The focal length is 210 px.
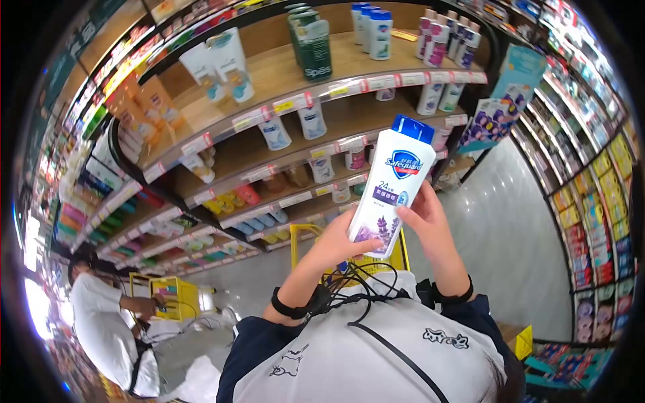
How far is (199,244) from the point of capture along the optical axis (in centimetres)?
108.7

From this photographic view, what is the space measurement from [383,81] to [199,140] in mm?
492

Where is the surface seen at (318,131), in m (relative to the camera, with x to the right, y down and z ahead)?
(-0.042, -0.254, 0.625)

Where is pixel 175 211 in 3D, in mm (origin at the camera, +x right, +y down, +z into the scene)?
(-616, 2, 651)

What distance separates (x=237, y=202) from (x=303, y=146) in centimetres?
40.7

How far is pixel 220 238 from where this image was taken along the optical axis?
1121mm

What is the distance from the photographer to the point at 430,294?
33.1 centimetres

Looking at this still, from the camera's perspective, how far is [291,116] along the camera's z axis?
2.077 feet

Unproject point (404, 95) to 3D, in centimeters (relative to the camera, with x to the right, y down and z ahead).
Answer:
(28.0, -44.3, 66.6)

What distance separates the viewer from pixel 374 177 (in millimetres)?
258

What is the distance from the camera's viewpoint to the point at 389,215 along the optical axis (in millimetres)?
268

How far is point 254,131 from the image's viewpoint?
24.42 inches

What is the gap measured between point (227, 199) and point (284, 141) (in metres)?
0.365

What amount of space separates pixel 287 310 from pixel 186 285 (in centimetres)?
118.9

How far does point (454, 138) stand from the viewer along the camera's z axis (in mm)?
788

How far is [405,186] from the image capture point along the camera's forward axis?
0.249 metres

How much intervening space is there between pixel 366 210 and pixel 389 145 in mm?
92
